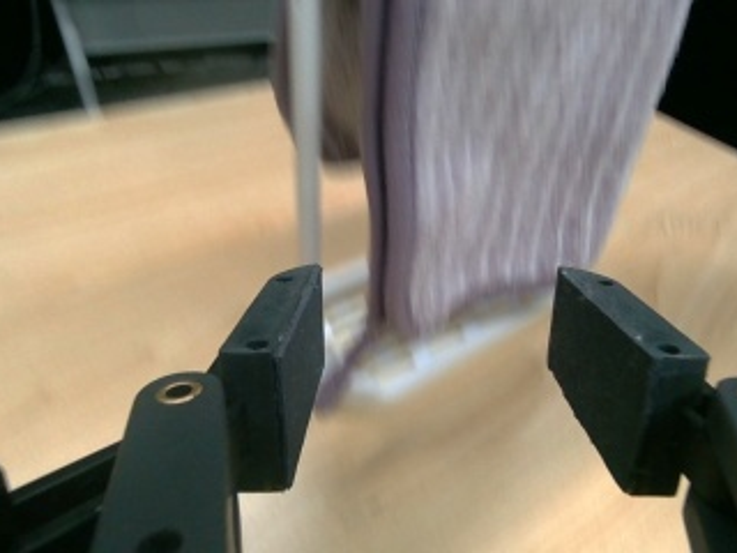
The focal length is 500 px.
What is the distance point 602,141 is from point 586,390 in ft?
0.462

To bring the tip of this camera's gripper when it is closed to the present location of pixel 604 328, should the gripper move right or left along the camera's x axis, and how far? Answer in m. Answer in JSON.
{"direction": "right", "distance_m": 0.024}

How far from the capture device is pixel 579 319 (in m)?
0.088

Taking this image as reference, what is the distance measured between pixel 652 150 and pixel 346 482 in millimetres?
399

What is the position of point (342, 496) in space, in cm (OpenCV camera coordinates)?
(-1.0, 8.5, 19.4)

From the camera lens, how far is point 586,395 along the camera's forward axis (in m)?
0.086

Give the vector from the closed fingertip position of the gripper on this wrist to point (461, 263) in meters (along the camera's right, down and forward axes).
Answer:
(0.019, -0.007, 0.069)

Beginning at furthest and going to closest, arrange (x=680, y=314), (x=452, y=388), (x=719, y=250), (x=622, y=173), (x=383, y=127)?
(x=719, y=250), (x=680, y=314), (x=452, y=388), (x=622, y=173), (x=383, y=127)

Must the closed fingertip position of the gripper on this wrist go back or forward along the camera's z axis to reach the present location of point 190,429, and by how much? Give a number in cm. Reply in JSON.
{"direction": "back", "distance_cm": 5.2}

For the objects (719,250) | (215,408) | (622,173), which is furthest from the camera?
(719,250)

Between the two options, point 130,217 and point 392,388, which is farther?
point 130,217

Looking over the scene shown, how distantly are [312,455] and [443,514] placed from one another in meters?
0.057

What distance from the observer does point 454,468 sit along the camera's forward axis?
0.674 ft

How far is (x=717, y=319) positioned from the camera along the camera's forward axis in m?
0.282

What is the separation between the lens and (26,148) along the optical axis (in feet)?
1.144

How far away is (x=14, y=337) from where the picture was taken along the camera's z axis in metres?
0.237

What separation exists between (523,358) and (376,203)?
0.138 meters

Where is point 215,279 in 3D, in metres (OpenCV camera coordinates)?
(-0.082, 0.002, 0.274)

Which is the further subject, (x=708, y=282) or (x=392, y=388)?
(x=708, y=282)

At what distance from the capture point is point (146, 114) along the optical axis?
396mm

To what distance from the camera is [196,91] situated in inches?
72.76

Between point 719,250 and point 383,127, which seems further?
point 719,250

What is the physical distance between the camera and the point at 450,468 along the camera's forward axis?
0.205 m

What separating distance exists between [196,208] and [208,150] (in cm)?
6.9

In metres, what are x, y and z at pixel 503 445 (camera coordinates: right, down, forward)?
(0.059, 0.074, 0.214)

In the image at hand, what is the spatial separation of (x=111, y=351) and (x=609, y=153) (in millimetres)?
235

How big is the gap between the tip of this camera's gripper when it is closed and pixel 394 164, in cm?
4.9
